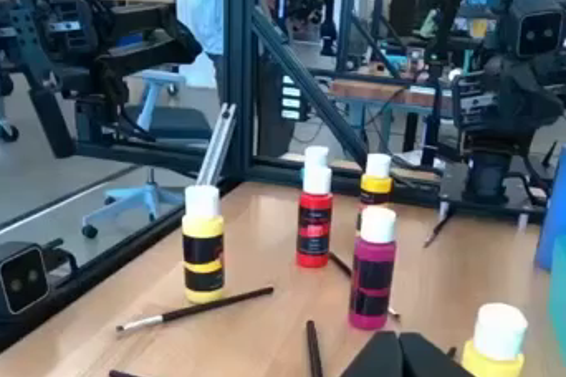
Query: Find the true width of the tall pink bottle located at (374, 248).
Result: 3.2 cm
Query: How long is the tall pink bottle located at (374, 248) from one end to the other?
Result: 10.5 cm
